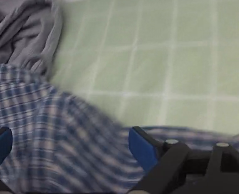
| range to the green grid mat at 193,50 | 19.5 cm. |
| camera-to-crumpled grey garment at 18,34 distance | 29.5 cm. |
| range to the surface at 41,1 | 28.0 cm. |
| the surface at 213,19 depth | 19.2 cm. |
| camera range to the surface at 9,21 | 28.1 cm. |
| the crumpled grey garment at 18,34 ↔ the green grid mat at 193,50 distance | 23.4 cm. |
